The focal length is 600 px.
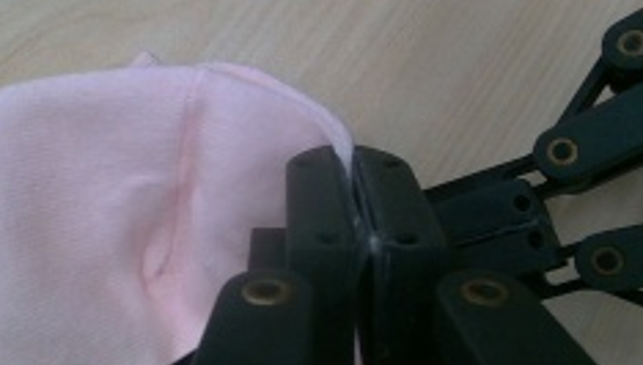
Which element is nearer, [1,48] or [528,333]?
[528,333]

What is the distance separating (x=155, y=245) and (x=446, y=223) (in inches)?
1.94

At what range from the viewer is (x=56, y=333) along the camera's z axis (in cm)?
9.5

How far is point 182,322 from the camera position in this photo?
10.2 centimetres

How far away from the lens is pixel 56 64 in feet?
0.476

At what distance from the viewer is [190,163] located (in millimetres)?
98

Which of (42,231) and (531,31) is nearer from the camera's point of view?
(42,231)

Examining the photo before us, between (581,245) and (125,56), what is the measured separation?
0.372ft

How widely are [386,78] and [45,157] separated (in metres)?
0.096

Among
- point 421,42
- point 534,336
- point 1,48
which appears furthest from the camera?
point 421,42

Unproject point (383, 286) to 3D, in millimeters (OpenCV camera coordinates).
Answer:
(7, 13, 73)

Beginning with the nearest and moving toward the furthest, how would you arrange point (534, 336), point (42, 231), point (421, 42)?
point (534, 336) < point (42, 231) < point (421, 42)

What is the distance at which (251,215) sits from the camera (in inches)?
3.84

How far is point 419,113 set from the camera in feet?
0.529

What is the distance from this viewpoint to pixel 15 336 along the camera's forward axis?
0.093m

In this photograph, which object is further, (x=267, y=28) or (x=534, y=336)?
(x=267, y=28)

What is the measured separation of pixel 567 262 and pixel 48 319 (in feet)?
0.295

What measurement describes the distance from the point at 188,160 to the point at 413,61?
8.8 centimetres

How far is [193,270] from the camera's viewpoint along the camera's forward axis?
0.328ft

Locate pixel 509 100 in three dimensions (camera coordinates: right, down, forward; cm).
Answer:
(5.2, -2.3, 16.8)

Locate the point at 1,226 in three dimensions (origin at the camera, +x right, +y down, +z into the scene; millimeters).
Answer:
(-50, 7, 90)

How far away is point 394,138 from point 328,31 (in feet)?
0.116

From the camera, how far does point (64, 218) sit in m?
0.093
